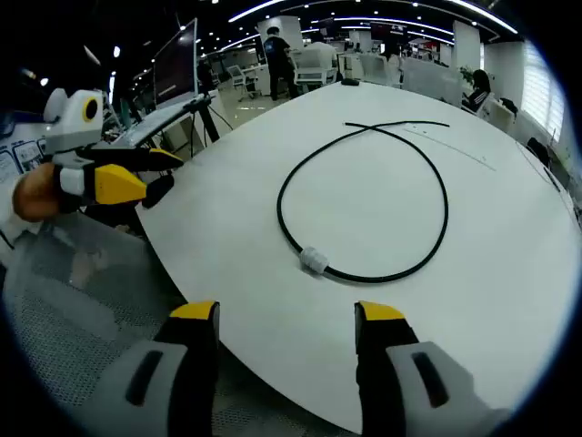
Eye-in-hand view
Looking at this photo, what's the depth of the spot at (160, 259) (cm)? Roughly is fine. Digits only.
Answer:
26
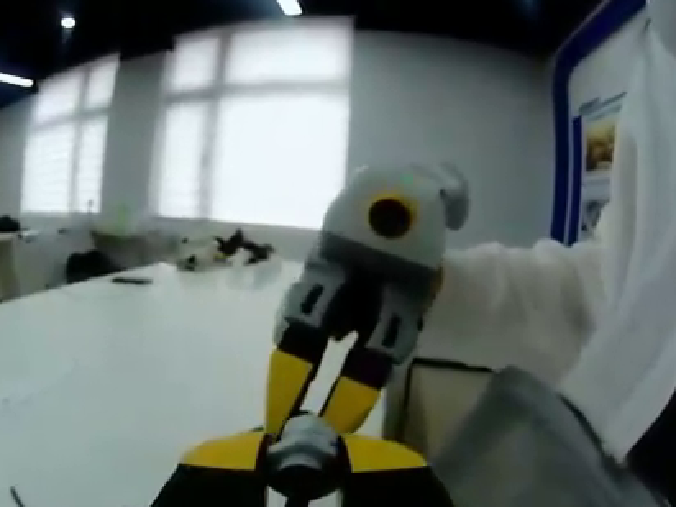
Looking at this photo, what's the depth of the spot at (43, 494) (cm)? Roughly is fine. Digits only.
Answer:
22
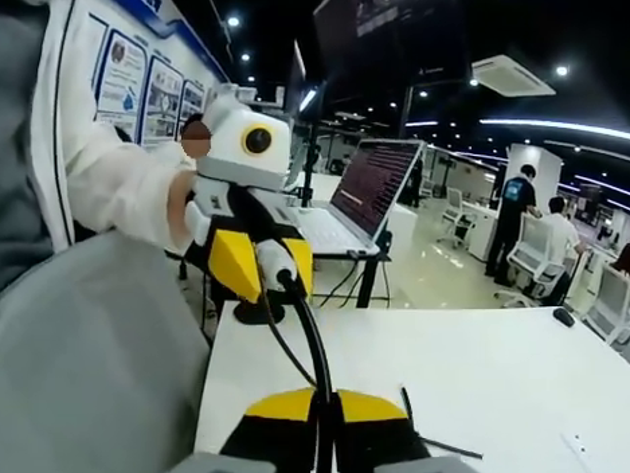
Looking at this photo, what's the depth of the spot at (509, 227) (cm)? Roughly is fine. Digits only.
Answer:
276
